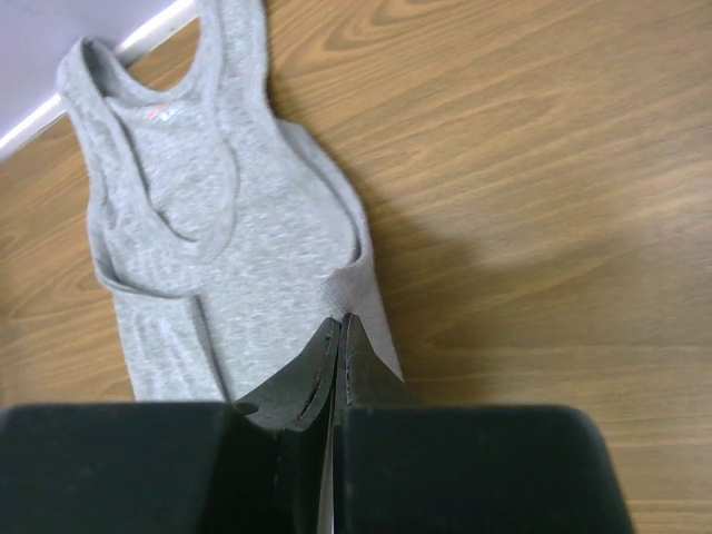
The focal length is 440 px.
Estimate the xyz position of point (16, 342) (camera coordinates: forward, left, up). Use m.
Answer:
(0.432, 0.340, -0.072)

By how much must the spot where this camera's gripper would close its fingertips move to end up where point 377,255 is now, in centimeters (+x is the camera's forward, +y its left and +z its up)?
(8.8, -1.6, 2.7)

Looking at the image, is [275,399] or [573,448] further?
[275,399]

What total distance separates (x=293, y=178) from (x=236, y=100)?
59mm

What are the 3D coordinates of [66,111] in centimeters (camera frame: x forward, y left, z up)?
(36.1, 24.3, 13.2)

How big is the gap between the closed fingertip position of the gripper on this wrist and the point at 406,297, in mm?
87

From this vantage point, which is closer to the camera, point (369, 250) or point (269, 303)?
point (369, 250)

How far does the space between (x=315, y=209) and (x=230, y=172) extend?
67 mm

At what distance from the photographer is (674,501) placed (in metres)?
0.18

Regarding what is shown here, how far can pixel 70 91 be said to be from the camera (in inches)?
12.72

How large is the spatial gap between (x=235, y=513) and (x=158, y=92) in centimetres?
33.0

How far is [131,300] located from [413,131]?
24.6 cm

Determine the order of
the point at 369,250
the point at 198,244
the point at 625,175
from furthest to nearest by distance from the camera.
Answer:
the point at 198,244 > the point at 369,250 > the point at 625,175

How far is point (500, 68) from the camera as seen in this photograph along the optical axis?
7.95 inches

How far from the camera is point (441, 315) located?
223 mm

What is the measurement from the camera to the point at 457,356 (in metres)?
0.22

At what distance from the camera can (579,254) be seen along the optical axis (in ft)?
0.63

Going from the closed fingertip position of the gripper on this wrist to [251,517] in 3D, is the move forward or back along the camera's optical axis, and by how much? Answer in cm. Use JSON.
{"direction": "back", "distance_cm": 10.7}

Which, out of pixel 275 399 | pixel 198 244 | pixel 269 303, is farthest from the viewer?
pixel 198 244

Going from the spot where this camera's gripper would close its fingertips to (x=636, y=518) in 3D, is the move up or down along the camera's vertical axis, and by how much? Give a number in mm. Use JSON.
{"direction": "down", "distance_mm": 88}

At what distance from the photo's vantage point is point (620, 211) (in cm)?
18.3

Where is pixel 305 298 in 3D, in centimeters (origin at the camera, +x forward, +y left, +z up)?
(26.0, 3.1, -1.7)

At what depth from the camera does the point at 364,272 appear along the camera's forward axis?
0.21m

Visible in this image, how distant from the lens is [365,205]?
9.39 inches

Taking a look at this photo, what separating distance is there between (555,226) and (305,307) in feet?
0.47

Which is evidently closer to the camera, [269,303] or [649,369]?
[649,369]

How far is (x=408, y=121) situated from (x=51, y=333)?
1.240 feet
